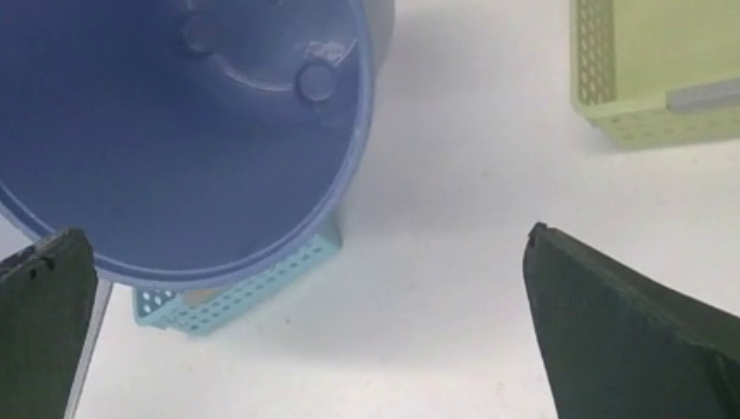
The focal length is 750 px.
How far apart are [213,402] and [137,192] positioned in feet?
1.154

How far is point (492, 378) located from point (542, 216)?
0.452 feet

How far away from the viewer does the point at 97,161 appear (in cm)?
45.2

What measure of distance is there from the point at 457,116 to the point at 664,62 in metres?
0.186

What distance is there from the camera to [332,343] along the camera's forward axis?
691mm

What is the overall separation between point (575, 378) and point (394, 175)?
0.606 meters

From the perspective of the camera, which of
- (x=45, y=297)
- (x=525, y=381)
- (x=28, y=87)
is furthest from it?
(x=525, y=381)

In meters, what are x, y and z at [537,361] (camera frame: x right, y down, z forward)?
(0.124, 0.114, 0.581)

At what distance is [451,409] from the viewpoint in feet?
1.982

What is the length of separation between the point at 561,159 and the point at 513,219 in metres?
0.065

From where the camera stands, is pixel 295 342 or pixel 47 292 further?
pixel 295 342

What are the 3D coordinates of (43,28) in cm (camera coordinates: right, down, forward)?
(-19.6, -10.9, 42.7)

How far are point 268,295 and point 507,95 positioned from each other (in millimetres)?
306

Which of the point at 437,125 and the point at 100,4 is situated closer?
the point at 100,4

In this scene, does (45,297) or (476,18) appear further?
(476,18)

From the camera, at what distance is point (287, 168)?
46.4 cm

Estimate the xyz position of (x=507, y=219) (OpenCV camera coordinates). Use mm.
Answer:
(115, 8, 643)

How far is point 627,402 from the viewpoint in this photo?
0.351ft

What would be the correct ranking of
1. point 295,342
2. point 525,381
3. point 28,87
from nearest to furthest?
point 28,87 → point 525,381 → point 295,342

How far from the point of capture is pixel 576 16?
0.592m

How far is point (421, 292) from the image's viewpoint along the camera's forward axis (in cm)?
66.1

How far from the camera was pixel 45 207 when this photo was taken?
41.9 cm

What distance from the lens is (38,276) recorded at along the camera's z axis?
0.382 ft
